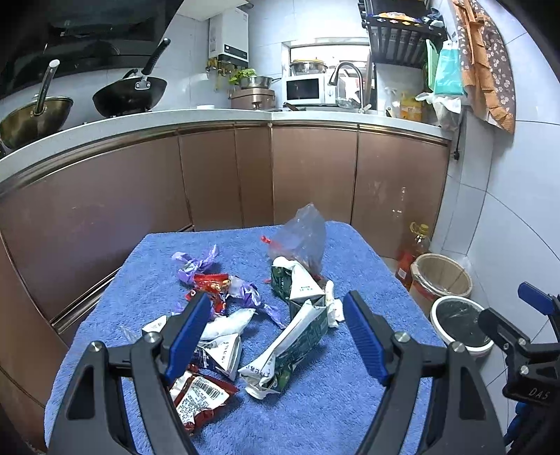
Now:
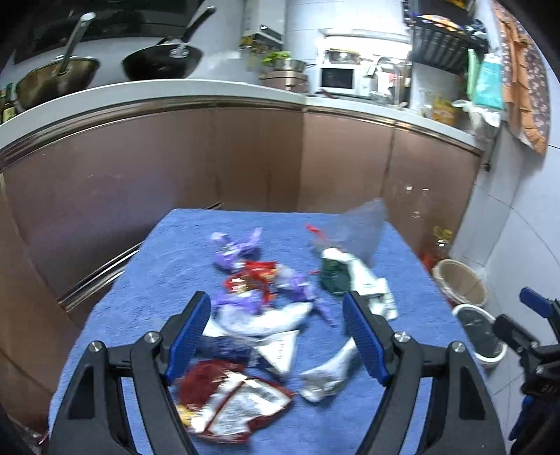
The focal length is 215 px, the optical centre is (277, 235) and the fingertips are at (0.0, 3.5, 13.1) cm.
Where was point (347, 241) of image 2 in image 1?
[299, 248]
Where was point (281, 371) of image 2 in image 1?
[226, 370]
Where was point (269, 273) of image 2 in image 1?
[221, 284]
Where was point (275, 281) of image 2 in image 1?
[229, 291]
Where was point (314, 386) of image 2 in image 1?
[254, 383]
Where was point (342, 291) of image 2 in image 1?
[289, 296]
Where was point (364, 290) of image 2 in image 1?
[301, 293]
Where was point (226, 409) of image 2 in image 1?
[182, 403]
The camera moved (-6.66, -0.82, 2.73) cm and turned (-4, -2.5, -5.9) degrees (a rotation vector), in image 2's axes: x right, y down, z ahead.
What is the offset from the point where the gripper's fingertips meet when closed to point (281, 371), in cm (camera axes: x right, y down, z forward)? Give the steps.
Match in image 1: (226, 370)
Lens distortion: too large to triangulate
Depth by eye ≈ 17.8 cm
Right of the camera ≈ 0.5 cm
Down from the camera ≈ 13.2 cm
From the fingertips = (right, down, depth) - fingertips = (0.5, 13.2, 17.8) - (0.0, 3.5, 13.1) = (0.5, 9.7, 4.7) cm
Between the fingers? no
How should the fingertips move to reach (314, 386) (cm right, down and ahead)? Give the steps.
Match in image 1: (254, 383)
Lens distortion: too large to triangulate
Depth by eye ≈ 16.2 cm
Right of the camera ≈ 3.5 cm
Down from the camera ≈ 14.1 cm
From the fingertips = (right, down, depth) - fingertips = (3.5, 14.1, 16.2) - (0.0, 3.5, 13.1) = (3.5, 10.6, 3.1) cm
Between the fingers? no
